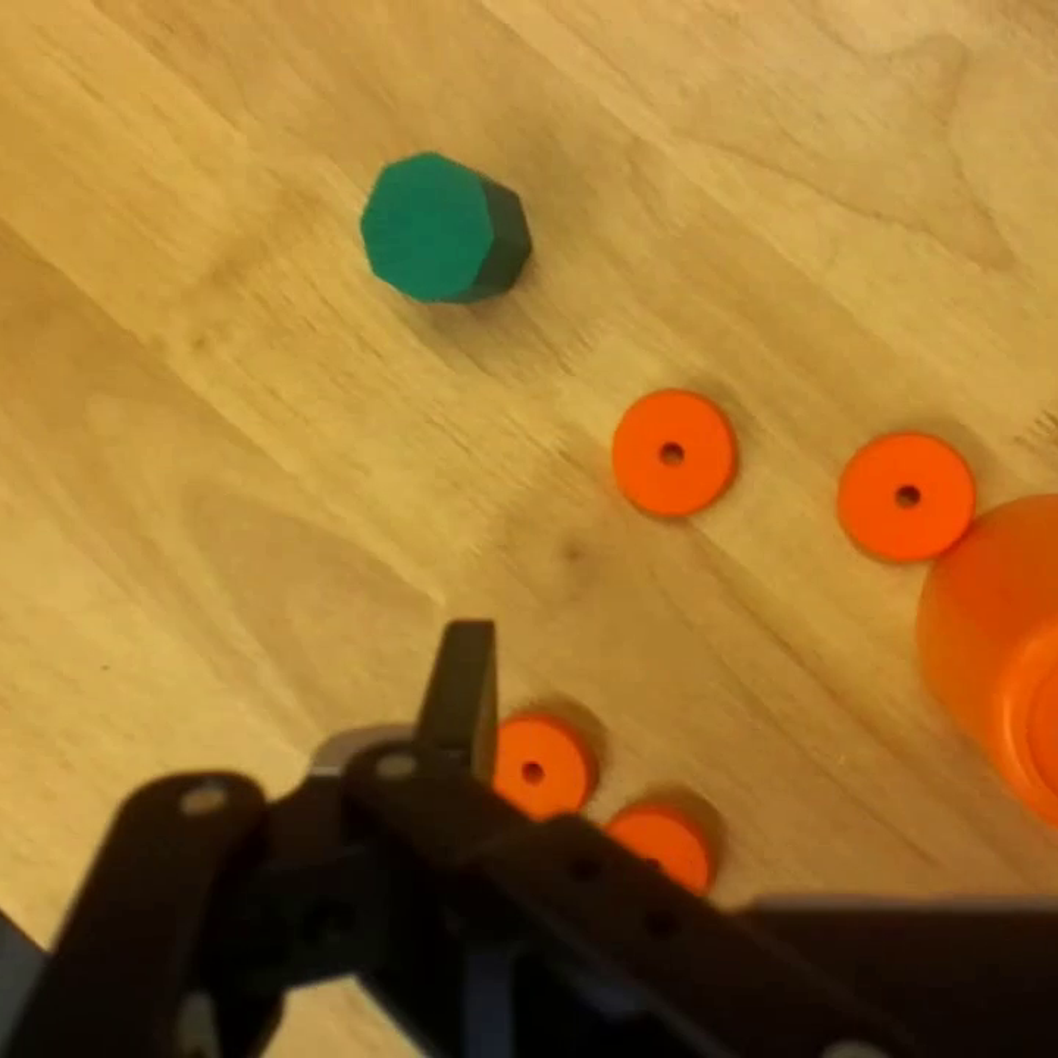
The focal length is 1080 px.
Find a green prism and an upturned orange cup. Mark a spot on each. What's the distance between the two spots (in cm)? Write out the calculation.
Green prism: pixel (428, 227), depth ≈ 29.2 cm
Upturned orange cup: pixel (1023, 647), depth ≈ 23.6 cm
Offset in the image plane ≈ 17.5 cm
Depth offset = 29.2 − 23.6 = 5.6 cm
Total distance = √(offset in the image plane² + depth offset²) = √(17.5² + 5.6²) = 18.4 cm
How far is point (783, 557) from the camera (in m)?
0.325
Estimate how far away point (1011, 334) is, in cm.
29.9
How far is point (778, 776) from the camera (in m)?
0.337
